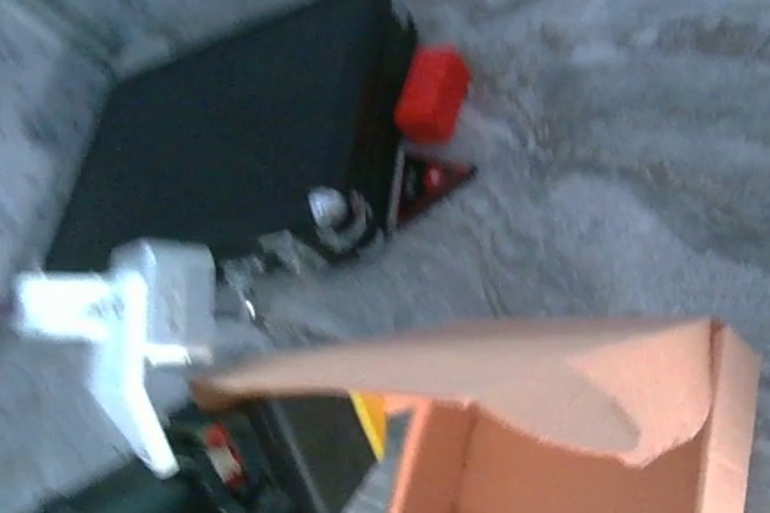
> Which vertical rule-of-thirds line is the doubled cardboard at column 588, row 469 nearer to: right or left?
right
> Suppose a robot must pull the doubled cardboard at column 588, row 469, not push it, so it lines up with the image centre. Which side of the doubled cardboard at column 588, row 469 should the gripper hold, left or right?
left
